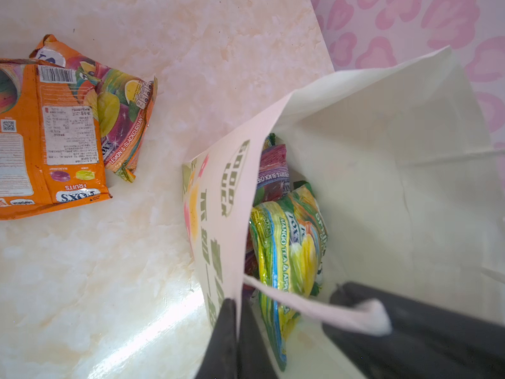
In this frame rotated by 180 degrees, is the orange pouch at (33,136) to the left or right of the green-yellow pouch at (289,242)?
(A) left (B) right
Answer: (B) right
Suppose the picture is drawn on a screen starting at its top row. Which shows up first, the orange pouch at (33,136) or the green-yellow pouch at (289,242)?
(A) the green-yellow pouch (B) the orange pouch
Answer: (B) the orange pouch
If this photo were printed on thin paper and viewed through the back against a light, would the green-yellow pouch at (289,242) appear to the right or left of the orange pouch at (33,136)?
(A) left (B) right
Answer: (A) left
